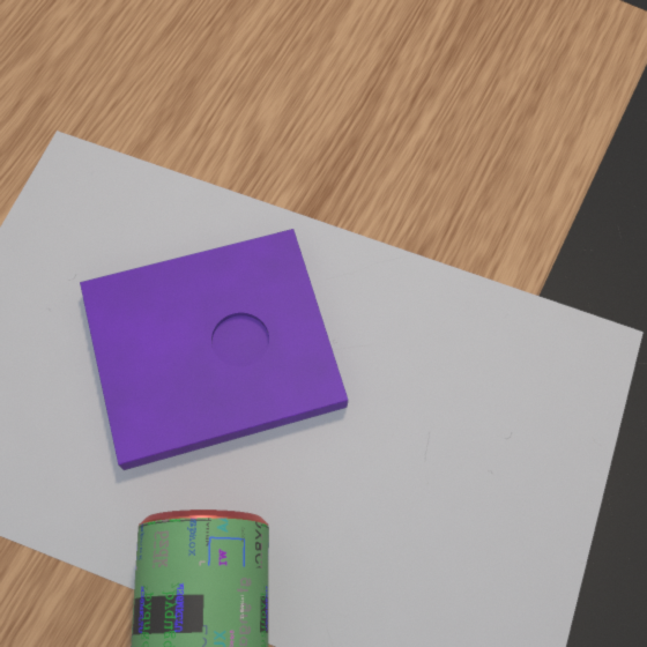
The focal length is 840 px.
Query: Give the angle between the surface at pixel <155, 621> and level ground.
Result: ~34 degrees
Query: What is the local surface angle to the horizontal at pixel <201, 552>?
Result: ~5 degrees
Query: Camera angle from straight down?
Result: ~22 degrees
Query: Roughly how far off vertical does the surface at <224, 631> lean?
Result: ~64 degrees
